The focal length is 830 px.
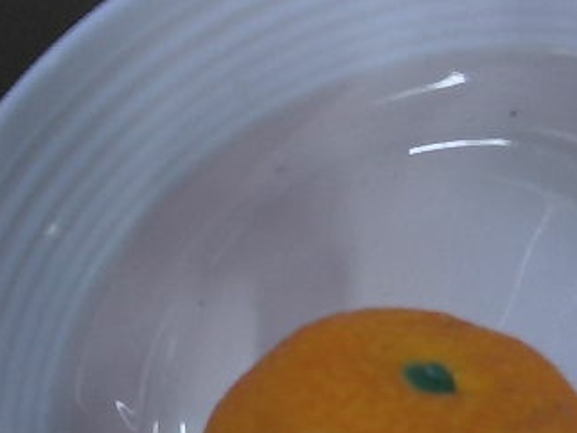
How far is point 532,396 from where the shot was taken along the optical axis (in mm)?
128

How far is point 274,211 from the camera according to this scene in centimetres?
16.4

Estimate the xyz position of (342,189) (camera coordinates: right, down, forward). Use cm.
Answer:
(1.1, -0.5, 16.3)

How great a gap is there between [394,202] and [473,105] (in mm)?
26

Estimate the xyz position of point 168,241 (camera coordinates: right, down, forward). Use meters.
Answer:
(-0.022, 0.005, 0.155)

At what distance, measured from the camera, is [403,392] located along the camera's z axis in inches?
4.95

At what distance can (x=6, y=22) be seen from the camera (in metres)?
0.15

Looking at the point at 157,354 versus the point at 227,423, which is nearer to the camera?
the point at 227,423

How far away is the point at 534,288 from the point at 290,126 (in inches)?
2.69

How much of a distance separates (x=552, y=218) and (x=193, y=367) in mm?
81

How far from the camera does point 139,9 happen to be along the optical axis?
12.3 centimetres

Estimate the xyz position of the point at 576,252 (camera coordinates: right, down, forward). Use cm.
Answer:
(6.0, 0.8, 17.2)

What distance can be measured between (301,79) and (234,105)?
12mm

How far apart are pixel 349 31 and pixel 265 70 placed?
0.58 inches

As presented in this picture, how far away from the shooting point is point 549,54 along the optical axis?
13.9 cm

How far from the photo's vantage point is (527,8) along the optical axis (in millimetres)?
133

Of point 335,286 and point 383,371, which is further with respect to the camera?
point 335,286

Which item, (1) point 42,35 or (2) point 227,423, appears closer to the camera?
(2) point 227,423

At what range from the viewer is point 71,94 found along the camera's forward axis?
0.13 m

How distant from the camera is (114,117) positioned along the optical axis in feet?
0.43

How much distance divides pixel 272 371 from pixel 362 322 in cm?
1.8
